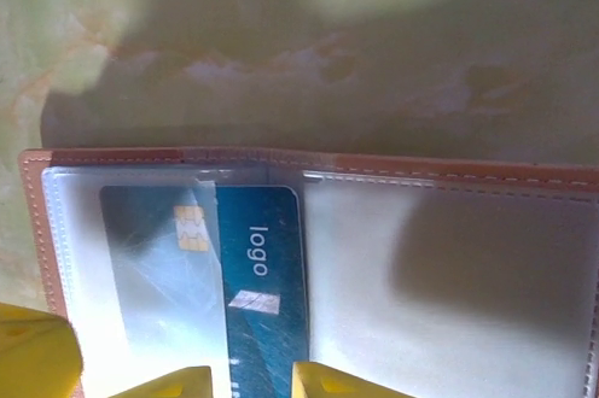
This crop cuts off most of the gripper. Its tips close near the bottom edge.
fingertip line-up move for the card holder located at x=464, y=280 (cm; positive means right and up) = (4.2, 2.0)
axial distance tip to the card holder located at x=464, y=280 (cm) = 0.8
